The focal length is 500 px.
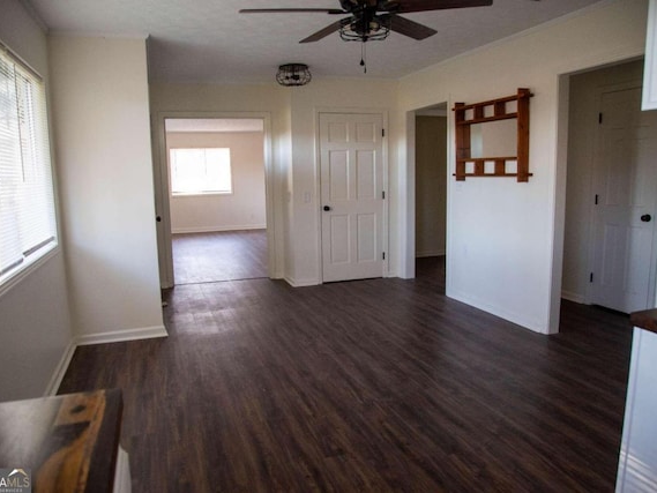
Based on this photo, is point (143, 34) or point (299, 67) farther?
point (299, 67)

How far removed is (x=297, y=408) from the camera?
2.83 m

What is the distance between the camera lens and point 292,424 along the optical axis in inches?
104

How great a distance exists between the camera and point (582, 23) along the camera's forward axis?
3.47 metres

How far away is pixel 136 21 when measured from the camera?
11.4 feet

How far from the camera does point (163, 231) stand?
597cm

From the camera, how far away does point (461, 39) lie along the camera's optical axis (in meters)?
4.18

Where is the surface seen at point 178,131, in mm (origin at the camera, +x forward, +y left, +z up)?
(11004, 3306, 2543)

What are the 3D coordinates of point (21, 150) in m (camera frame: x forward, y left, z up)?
(2.88, 1.77, 0.55)

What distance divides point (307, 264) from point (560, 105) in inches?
127

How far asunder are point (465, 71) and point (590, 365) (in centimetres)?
282

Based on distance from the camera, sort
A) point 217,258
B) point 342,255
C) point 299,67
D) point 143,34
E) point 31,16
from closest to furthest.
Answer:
point 31,16
point 143,34
point 299,67
point 342,255
point 217,258

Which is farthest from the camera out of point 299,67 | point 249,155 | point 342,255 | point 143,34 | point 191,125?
point 249,155

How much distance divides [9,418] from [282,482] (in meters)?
1.33

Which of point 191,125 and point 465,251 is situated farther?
point 191,125

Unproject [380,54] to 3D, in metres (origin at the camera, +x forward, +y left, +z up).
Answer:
(4.66, -0.48, 1.78)

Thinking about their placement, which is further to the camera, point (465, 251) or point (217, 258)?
point (217, 258)

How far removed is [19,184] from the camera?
2.78m

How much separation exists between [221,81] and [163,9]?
2.50 meters

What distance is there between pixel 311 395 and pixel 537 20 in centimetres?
309

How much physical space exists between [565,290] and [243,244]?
19.5ft

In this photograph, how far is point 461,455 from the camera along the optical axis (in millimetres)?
2326

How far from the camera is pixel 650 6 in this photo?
1.99 meters
